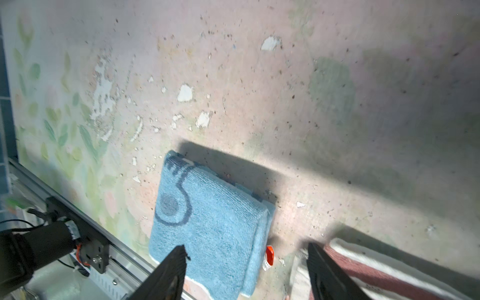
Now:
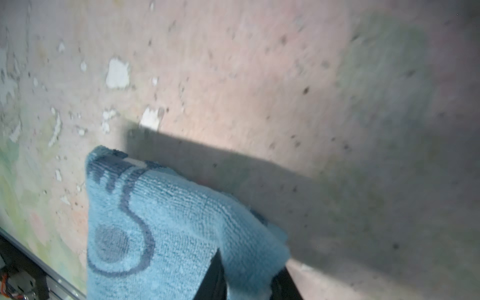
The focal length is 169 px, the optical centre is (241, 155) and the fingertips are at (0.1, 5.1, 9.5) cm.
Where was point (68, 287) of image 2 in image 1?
[127, 252]
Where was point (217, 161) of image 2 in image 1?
[244, 140]
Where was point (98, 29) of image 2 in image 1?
[176, 69]
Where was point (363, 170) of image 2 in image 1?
[326, 138]
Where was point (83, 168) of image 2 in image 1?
[161, 159]
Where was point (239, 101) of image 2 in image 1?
[257, 104]
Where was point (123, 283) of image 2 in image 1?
[173, 231]
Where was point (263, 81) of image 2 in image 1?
[270, 93]
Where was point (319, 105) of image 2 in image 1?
[300, 104]
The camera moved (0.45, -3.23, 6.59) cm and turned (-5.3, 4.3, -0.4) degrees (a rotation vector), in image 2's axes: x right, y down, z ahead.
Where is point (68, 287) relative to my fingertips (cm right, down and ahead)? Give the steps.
Match in image 1: (127, 252)
Lens distortion: small
Without the rotation = (127, 252) rotated by (5.3, -4.3, 0.4) degrees = (113, 236)
Disparity in y = 236 - 287 = -51 px
Pixels from centre = 236 - 155 = 81 px
Depth = (focal length * move down - pixels from centre * move ahead) / disparity = (169 * (-3.23) - 81 * 6.59) / (-51) = (-545.87 - 533.79) / (-51) = -1079.66 / (-51) = 21.2 cm
Right of the camera ≈ -21.9 cm
Down from the camera ≈ 15.5 cm
From the fingertips = (right, down, depth) - fingertips = (-21.9, 15.5, 21.2) - (0.1, 5.1, 9.5) = (-22.0, 10.4, 11.7) cm
Between the fingers? no
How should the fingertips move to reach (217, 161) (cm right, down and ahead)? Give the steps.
Match in image 1: (244, 140)
Lens distortion: small
Without the rotation = (244, 140) rotated by (5.3, -4.3, 0.4) degrees = (231, 124)
Disparity in y = 124 - 161 = -37 px
Pixels from centre = 124 - 155 = -31 px
Depth = (focal length * move down - pixels from centre * move ahead) / disparity = (169 * (-3.23) - (-31) * 6.59) / (-37) = (-545.87 - (-204.29)) / (-37) = -341.58 / (-37) = 9.2 cm
Right of the camera = (x - centre x) * depth / focal length = (217 - 241) * 9.2 / 169 = -1.3 cm
Down from the camera = (y - centre y) * depth / focal length = (161 - 155) * 9.2 / 169 = 0.3 cm
From the fingertips = (right, down, depth) - fingertips = (-1.3, 0.3, 9.2) - (0.1, 5.1, 9.5) = (-1.4, -4.8, -0.3) cm
Between the fingers? no
